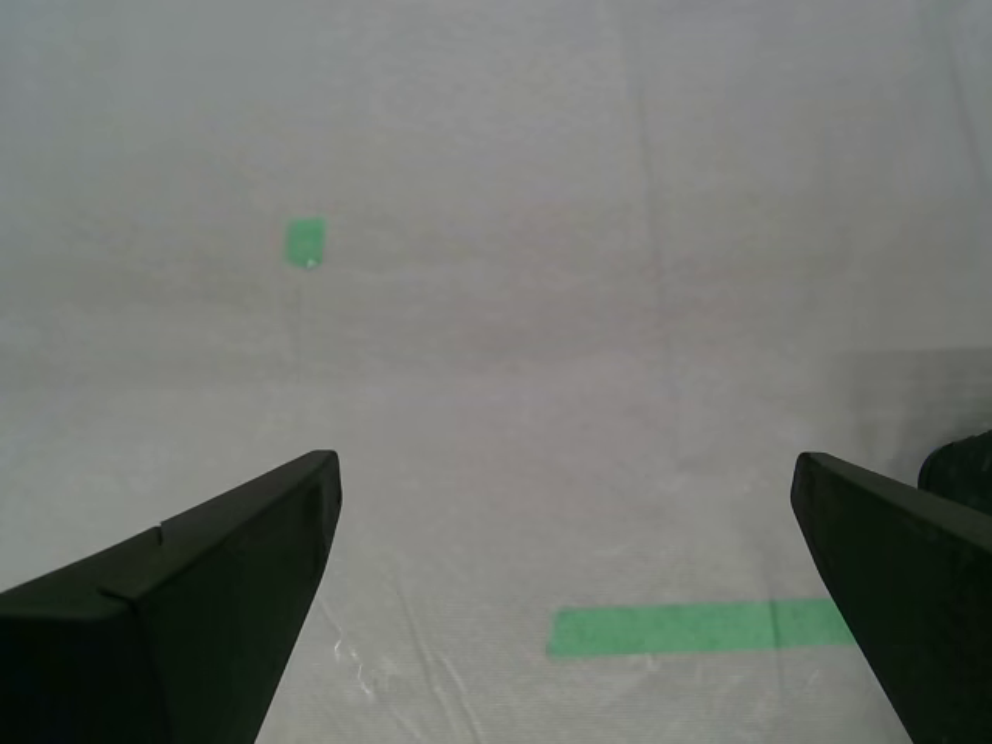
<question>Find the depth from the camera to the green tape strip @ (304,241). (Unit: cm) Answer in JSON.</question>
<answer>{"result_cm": 30.2}</answer>
